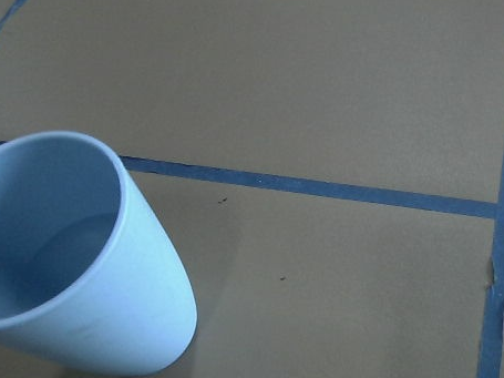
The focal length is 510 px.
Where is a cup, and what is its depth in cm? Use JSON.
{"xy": [79, 282], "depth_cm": 16.2}
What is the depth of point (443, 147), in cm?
29.9
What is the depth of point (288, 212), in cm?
29.1
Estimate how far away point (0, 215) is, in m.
0.208
